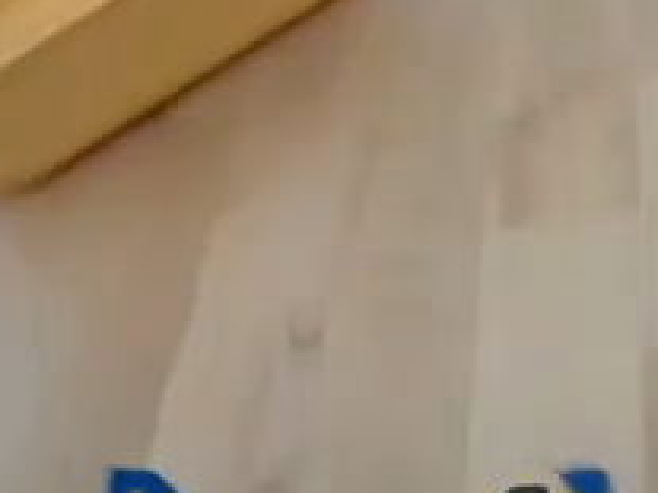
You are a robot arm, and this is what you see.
Is the point at (x=465, y=437) less than 50 centimetres away from where the picture was taken? Return JSON.
Answer:
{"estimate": true}
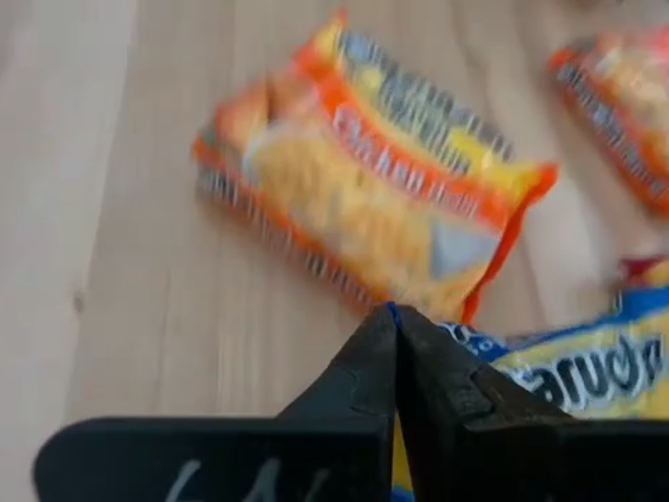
Is the point at (x=605, y=49) less than 10 centimetres away from where the picture was taken? Return JSON.
Answer:
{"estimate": false}
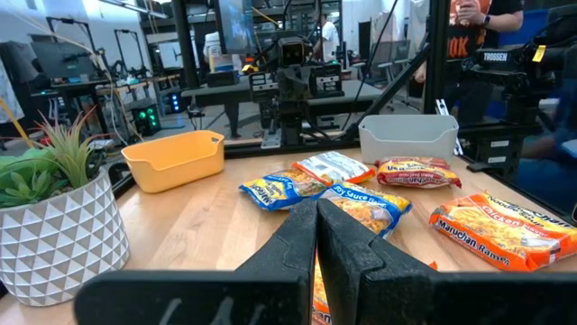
Is the point at (x=497, y=248) less than 60 centimetres away from where the picture was taken? Return JSON.
Answer:
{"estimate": true}
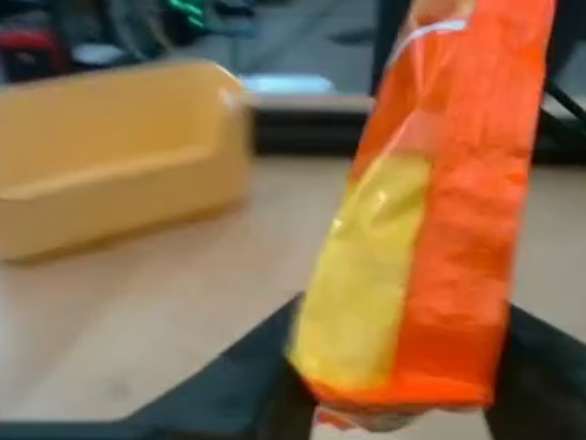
Is the point at (x=72, y=106) less than 20 centimetres away from where the picture was taken? Return JSON.
Answer:
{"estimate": false}
